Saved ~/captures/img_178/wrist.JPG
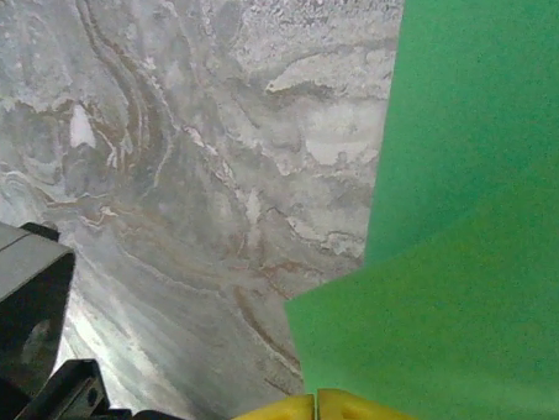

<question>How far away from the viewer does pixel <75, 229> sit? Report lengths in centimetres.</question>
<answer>22.2</answer>
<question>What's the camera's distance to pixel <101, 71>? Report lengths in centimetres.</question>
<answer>18.9</answer>
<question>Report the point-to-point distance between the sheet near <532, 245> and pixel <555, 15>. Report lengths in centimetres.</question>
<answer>4.0</answer>
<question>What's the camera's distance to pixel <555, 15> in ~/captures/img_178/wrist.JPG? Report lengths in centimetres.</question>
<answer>7.9</answer>
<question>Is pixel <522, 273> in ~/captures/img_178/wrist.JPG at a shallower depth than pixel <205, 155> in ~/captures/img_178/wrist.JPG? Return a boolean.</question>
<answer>true</answer>
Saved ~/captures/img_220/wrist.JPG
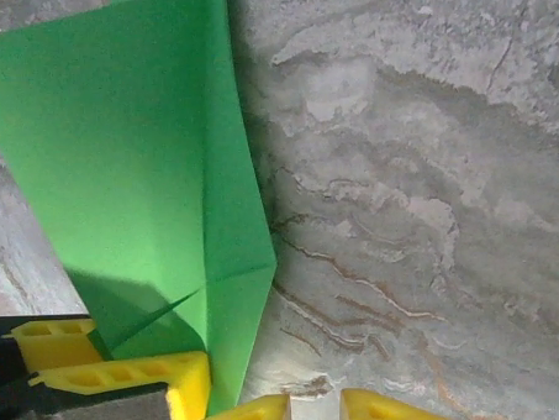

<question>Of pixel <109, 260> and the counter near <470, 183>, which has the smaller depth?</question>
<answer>counter near <470, 183></answer>
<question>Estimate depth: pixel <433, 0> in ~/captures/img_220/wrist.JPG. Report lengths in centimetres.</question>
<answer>11.0</answer>
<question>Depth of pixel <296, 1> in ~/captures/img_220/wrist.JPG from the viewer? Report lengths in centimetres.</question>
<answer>14.0</answer>
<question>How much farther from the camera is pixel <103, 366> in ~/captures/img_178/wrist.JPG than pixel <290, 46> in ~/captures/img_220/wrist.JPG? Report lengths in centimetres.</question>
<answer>7.8</answer>
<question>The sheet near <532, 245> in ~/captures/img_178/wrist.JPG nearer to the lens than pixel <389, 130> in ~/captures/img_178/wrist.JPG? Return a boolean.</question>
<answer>true</answer>
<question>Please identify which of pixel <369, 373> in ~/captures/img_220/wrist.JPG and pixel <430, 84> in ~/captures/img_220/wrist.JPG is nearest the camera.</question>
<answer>pixel <430, 84> in ~/captures/img_220/wrist.JPG</answer>
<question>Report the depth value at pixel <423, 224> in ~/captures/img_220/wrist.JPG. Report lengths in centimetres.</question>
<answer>11.7</answer>
